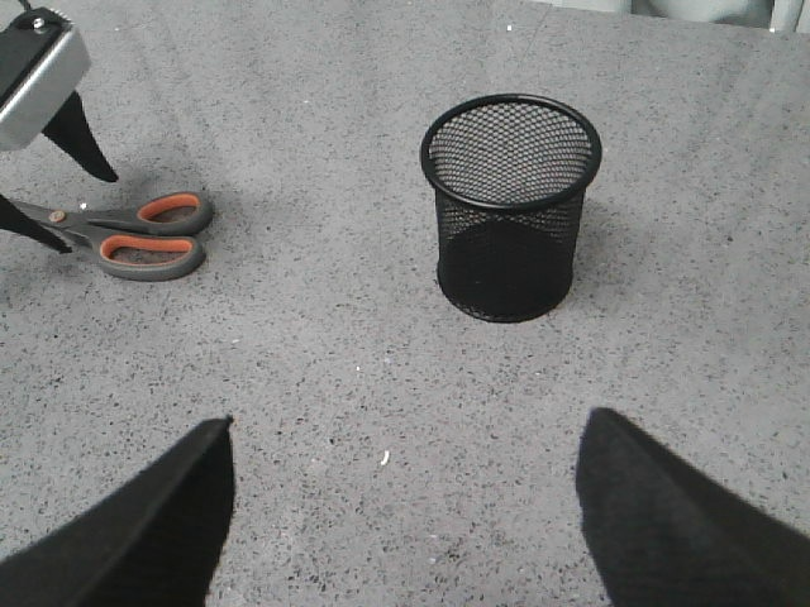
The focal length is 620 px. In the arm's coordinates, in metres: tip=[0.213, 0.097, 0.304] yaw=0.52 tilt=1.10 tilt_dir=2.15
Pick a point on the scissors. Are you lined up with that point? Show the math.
Scissors: at (139, 228)
Spot straight below the gripper: below the image
Offset right in the image ≈ -0.199 m
Offset up in the image ≈ 0.266 m
Image right, in the arm's axes = (cos(yaw), sin(yaw)) = (cos(0.52), sin(0.52)) = (0.868, 0.497)
Image up, in the arm's axes = (-sin(yaw), cos(yaw)) = (-0.497, 0.868)
Move = offset right · image right + offset up · image up = -0.199 · (0.868, 0.497) + 0.266 · (-0.497, 0.868) = (-0.305, 0.132) m
Target = tip + move = (0.213, 0.097) + (-0.305, 0.132) = (-0.092, 0.229) m
Distance to move = √((-0.305)² + 0.132²) = 0.332 m
Lined up (within 0.02 m)? 0.332 ≥ 0.02, so no
